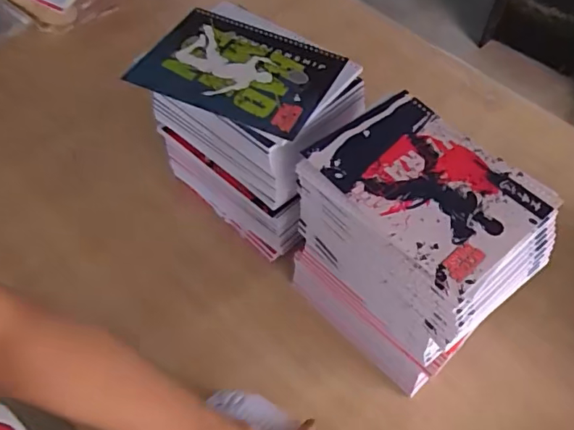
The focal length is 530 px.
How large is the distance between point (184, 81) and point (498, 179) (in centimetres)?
33.6

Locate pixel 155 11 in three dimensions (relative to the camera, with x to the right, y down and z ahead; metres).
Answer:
(-0.271, -0.421, 1.116)

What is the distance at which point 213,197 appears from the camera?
72.9 centimetres

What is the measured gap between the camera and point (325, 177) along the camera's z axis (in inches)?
19.05

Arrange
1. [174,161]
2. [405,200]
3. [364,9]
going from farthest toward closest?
[364,9] > [174,161] > [405,200]

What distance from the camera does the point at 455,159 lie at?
501 mm

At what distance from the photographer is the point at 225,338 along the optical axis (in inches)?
26.07

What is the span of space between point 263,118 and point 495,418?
1.382 feet

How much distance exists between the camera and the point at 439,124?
52.9 cm

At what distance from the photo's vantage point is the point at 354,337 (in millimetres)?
615

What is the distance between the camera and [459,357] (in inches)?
24.38

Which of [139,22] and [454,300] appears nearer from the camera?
[454,300]

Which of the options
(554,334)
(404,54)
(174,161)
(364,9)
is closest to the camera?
(554,334)

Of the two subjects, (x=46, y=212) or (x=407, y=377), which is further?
(x=46, y=212)

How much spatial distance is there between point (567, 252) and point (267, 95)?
0.50 m

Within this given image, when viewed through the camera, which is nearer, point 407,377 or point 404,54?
point 407,377

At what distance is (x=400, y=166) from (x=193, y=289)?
0.34 metres

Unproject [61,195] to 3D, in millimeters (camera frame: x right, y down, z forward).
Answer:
(-332, -30, 807)

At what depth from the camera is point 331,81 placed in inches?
22.32

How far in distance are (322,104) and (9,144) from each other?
0.58m

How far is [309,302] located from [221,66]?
0.991 ft

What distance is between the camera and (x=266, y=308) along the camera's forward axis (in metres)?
0.67

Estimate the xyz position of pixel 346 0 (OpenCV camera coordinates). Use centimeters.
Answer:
(13.3, -47.6, 116.3)
